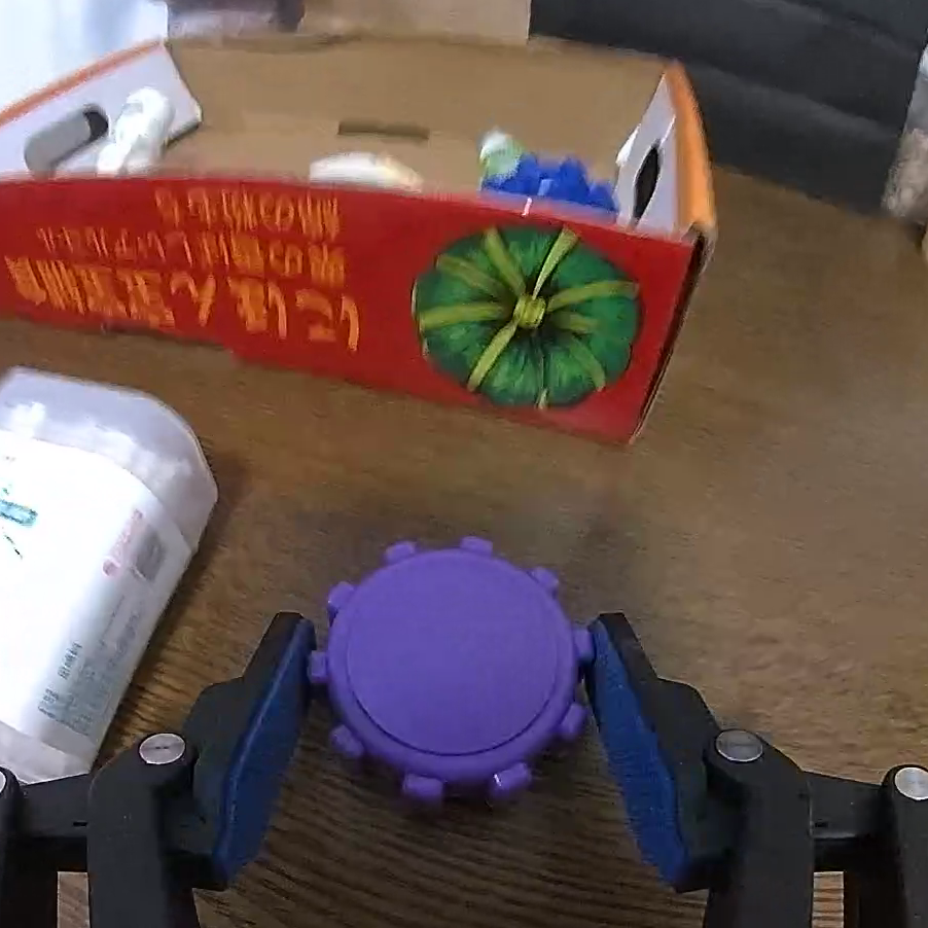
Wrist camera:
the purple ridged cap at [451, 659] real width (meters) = 0.048
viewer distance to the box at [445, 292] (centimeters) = 15.6
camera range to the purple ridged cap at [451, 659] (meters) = 0.106
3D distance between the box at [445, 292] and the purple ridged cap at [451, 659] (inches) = 3.6
